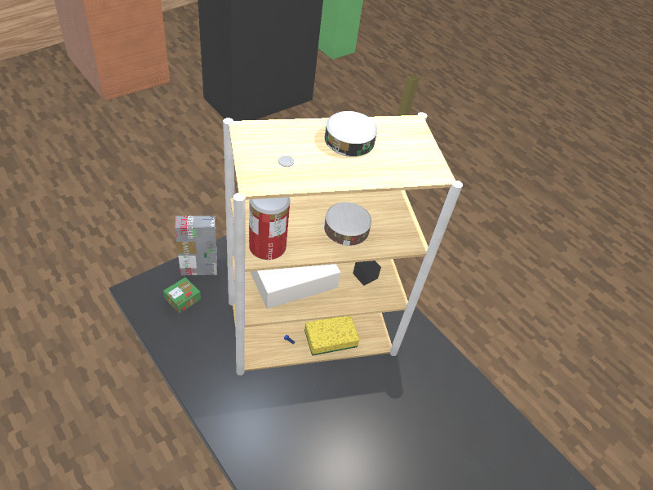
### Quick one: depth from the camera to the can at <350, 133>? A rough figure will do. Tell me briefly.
Roughly 0.9 m from the viewpoint.

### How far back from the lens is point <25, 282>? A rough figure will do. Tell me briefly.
2.1 m from the camera.

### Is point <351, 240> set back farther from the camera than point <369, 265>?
No.

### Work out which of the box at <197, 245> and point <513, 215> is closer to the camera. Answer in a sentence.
The box at <197, 245> is closest.

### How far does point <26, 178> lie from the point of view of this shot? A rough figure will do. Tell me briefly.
Roughly 2.4 m from the viewpoint.

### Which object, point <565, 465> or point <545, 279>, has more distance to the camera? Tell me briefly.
point <545, 279>

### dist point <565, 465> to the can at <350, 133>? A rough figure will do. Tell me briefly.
Estimated: 0.8 m.

